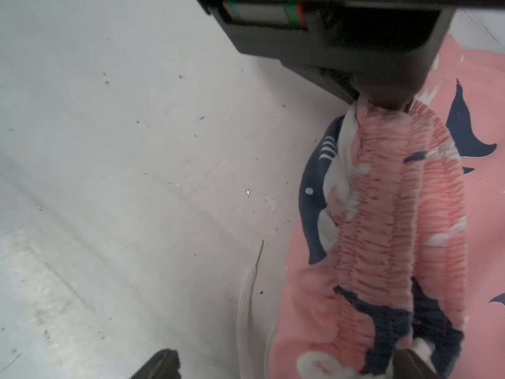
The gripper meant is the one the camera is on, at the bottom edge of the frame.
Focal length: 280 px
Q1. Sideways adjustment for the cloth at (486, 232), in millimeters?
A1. 132 to the right

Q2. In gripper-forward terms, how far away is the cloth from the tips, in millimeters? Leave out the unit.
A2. 100

